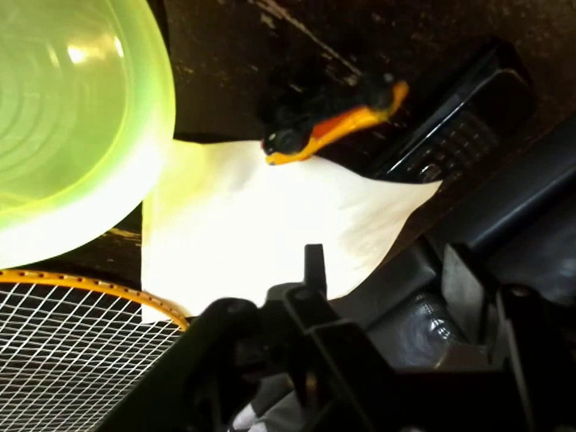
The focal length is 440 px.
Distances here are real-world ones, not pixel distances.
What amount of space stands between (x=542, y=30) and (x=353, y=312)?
2.235 feet

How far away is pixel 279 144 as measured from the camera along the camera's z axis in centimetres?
21.9

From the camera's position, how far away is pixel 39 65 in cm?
17.2

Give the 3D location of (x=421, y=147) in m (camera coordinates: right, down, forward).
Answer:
(0.073, -0.037, 0.238)

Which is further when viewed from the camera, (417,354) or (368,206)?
(417,354)

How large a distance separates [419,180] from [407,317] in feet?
1.794

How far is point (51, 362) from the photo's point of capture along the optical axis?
0.322 m

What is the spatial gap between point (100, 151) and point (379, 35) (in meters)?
0.137

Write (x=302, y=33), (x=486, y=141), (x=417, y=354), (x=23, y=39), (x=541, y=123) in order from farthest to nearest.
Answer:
(x=417, y=354) → (x=541, y=123) → (x=486, y=141) → (x=302, y=33) → (x=23, y=39)

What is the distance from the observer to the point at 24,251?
210 mm

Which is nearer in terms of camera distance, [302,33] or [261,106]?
[302,33]

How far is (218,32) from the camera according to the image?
185mm

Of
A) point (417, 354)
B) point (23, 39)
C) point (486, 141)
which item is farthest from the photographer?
point (417, 354)

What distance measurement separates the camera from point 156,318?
0.313 m

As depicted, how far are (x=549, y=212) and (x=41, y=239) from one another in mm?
595

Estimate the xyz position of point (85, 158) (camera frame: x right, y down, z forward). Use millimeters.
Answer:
(-90, -26, 201)

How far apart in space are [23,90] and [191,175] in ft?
0.265

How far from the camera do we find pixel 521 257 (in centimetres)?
59.4

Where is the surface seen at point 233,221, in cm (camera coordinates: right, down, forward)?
(-3.3, 0.3, 26.5)

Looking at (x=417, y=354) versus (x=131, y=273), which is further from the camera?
(x=417, y=354)

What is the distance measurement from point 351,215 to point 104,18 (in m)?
0.160

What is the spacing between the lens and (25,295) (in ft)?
0.862

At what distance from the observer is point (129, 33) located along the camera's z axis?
168 mm
